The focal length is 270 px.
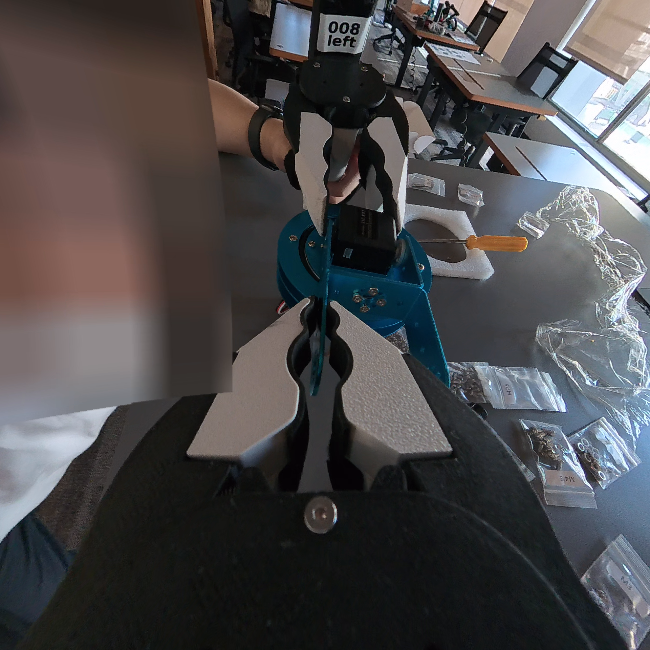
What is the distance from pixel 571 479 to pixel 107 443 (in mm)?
1264

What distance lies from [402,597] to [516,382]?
27.2cm

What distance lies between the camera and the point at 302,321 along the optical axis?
0.373 feet

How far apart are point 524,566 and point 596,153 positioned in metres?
4.636

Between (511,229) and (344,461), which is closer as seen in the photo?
(344,461)

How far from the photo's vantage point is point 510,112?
2116 millimetres

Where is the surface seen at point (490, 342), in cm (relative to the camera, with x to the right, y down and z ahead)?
(17.2, 1.8, 28.4)

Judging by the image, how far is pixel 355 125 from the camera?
0.233m

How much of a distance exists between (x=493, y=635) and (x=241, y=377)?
7.4cm

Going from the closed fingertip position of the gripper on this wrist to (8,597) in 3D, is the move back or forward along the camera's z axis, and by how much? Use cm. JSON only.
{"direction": "forward", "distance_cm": 23.3}

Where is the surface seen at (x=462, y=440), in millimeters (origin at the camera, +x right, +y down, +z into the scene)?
(34, 29, 67)

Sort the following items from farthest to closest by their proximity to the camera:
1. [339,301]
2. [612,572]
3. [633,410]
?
[633,410] > [612,572] > [339,301]

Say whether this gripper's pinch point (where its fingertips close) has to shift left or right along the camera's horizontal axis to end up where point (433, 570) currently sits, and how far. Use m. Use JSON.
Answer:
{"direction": "right", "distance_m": 0.019}

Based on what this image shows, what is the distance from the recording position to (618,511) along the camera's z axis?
21.4cm

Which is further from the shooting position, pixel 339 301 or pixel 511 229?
pixel 511 229

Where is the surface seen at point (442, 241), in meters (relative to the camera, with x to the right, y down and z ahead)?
(0.150, -0.106, 0.347)

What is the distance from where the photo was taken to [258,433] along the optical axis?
69mm

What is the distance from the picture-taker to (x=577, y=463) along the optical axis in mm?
223

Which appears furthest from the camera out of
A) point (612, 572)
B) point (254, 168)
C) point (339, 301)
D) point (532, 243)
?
point (532, 243)

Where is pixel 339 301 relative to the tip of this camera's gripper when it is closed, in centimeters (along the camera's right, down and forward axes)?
(1.0, 0.0, 0.5)

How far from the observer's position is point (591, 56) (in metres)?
3.081

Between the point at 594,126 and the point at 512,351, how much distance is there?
479.4 cm

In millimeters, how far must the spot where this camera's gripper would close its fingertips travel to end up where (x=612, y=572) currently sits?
275

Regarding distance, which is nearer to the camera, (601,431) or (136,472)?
(136,472)

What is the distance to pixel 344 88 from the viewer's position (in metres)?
0.221

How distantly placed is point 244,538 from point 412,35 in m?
4.404

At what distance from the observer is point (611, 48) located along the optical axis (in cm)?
291.2
